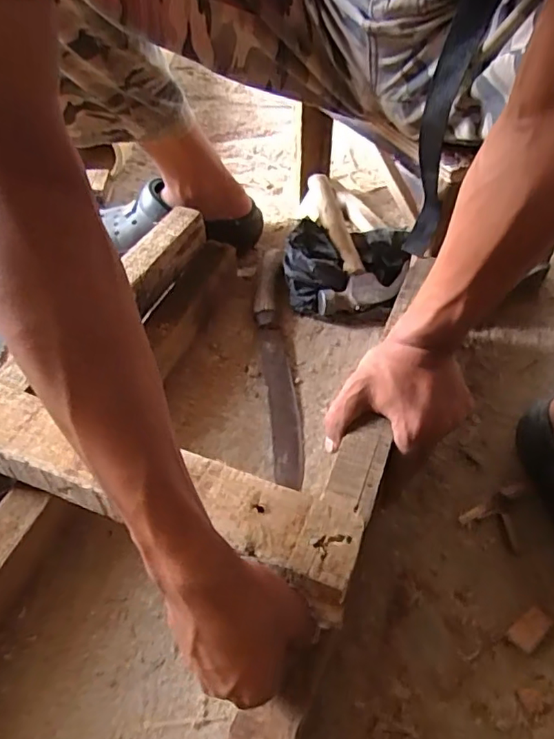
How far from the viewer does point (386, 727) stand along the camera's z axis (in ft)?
1.37

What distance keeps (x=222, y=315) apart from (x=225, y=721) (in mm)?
444

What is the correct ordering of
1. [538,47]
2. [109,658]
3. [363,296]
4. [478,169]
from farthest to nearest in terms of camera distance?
[363,296]
[109,658]
[478,169]
[538,47]

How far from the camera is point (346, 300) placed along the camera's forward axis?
67.9cm

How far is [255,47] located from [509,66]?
0.774 feet

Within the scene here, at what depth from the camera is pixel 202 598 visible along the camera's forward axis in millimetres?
301

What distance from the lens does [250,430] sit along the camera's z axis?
594 mm

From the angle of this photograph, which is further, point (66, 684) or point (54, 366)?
point (66, 684)

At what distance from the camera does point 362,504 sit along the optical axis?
0.40 m

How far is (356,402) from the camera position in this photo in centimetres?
44.6

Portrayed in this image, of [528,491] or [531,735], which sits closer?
[531,735]

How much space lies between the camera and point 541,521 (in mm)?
515

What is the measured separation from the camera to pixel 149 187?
71.5 centimetres

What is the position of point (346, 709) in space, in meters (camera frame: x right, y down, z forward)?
(0.054, 0.264, 0.428)

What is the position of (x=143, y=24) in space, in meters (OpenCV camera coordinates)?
(-0.117, -0.303, 0.484)

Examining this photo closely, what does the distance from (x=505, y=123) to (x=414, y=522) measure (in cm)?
35.7

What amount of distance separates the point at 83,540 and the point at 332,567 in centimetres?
27.2

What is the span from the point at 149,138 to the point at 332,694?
1.913 feet

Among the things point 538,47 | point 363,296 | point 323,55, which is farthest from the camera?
point 363,296

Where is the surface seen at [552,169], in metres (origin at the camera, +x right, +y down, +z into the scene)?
(0.140, -0.102, 0.280)

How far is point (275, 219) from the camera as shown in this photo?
862 mm

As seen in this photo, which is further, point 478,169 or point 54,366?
point 478,169

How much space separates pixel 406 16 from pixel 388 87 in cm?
6.4
